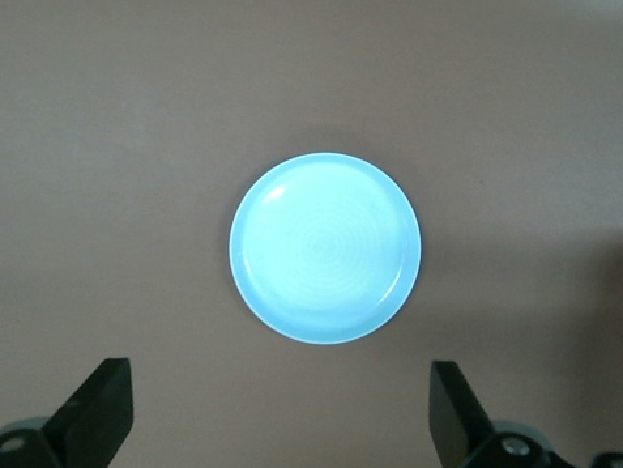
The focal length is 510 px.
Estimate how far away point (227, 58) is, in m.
0.51
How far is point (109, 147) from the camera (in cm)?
51.1
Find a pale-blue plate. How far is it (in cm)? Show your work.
Location: (325, 250)
Endpoints: (229, 249), (421, 249)
Apparent size = 421 - 229 = 192 px
Actual size ≈ 18.7 cm
Depth = focal length · actual size / apparent size = 510 · 18.7 / 192 = 49.7 cm
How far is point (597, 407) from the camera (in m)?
0.51
